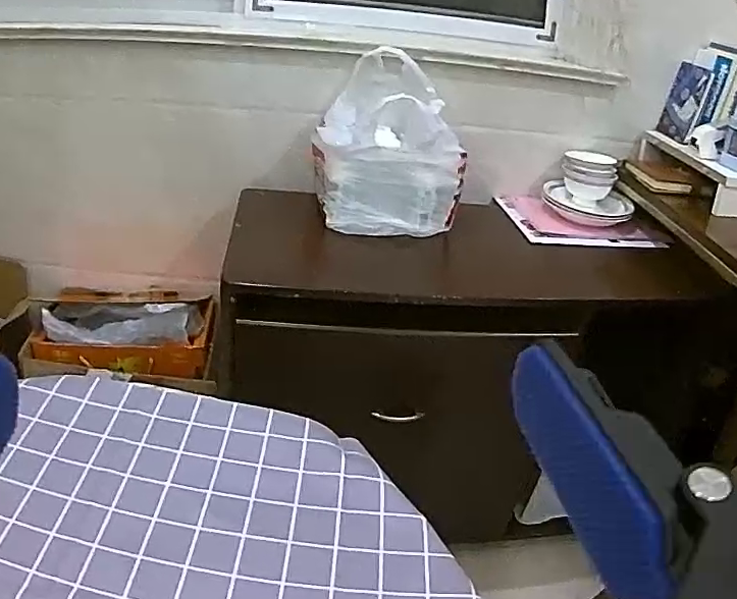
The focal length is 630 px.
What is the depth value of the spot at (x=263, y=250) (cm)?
Roughly 98.6cm from the viewpoint.
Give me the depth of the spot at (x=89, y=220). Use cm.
Estimated at 124.5cm.
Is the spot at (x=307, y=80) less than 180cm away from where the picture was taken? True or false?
True
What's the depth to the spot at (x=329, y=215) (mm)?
It's roughly 1073mm from the lens.
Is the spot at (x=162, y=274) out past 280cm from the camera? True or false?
False
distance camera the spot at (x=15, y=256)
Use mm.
The depth is 1269mm.
